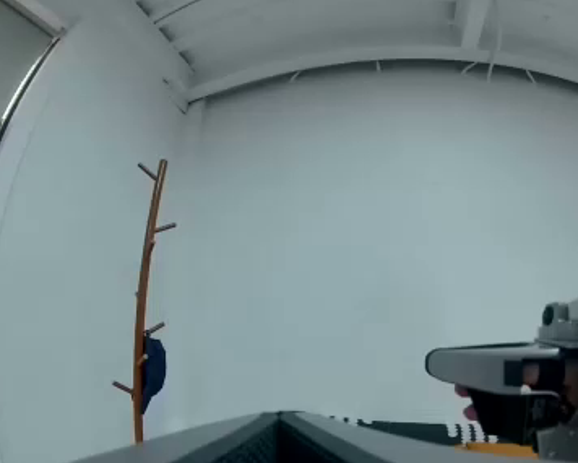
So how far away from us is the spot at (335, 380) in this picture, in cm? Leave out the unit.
101.9
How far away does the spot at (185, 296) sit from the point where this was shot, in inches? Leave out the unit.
54.1
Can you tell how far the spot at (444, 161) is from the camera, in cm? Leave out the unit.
127.0
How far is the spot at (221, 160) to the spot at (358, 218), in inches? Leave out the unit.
38.4
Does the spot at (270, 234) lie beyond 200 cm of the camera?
no
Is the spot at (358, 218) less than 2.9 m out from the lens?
yes
